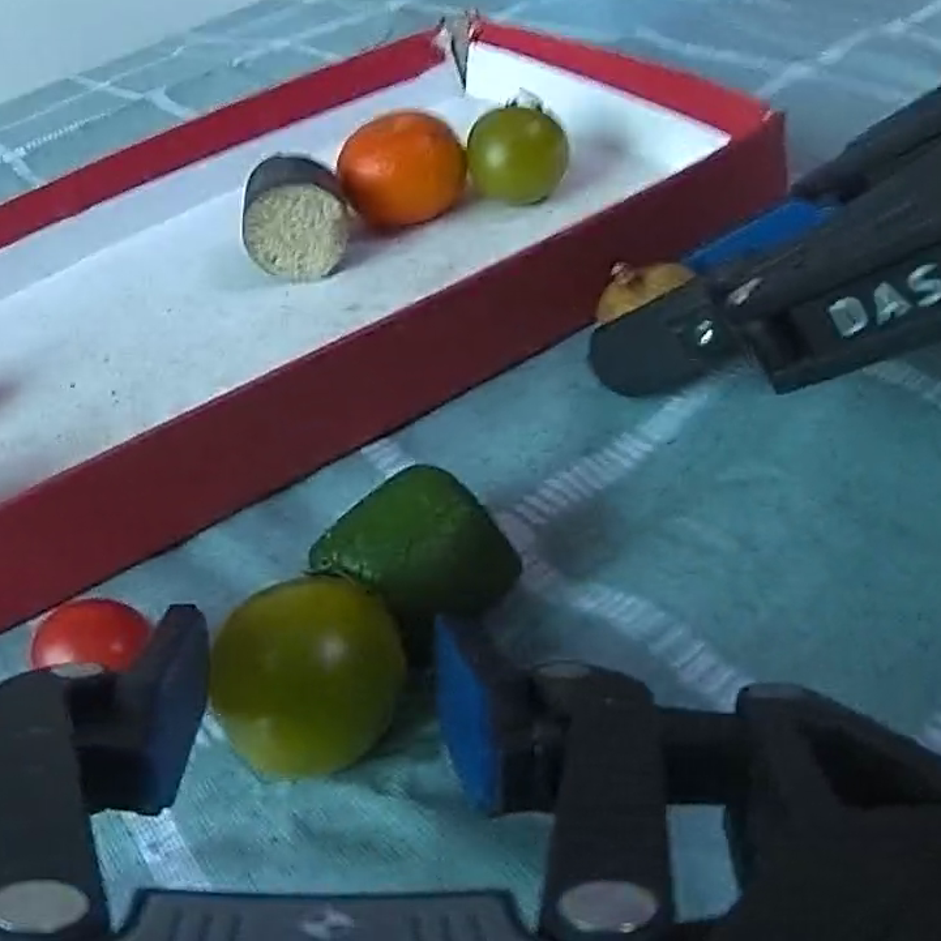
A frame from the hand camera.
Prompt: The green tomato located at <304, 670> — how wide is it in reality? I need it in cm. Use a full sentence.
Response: Side to side, the width of the green tomato located at <304, 670> is about 3.0 cm.

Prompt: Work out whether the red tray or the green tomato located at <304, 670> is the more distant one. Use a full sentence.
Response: Depth comparison of the red tray and the green tomato located at <304, 670>: the farther is the red tray.

